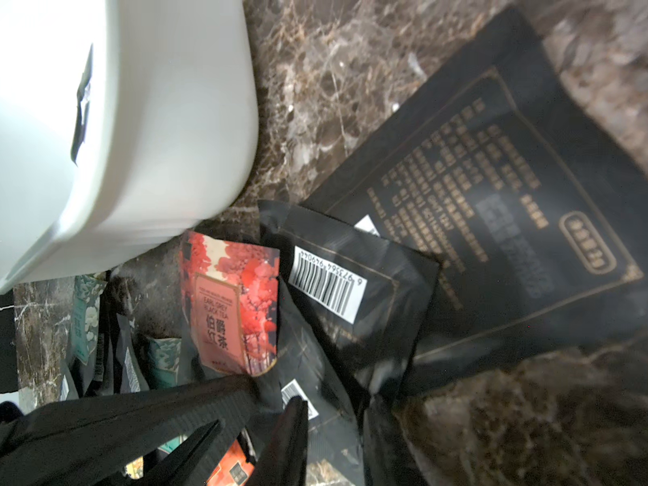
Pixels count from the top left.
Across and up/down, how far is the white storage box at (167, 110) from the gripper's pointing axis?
In the gripper frame, pointing the fingers straight at the white storage box at (167, 110) calls for a shift of 52 mm to the left and 86 mm up.
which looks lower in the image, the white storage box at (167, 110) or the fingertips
In the image, the fingertips appear lower than the white storage box at (167, 110).
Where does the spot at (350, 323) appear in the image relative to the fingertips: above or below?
The spot at (350, 323) appears above the fingertips in the image.
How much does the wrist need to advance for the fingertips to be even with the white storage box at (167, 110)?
The white storage box at (167, 110): 32 mm.
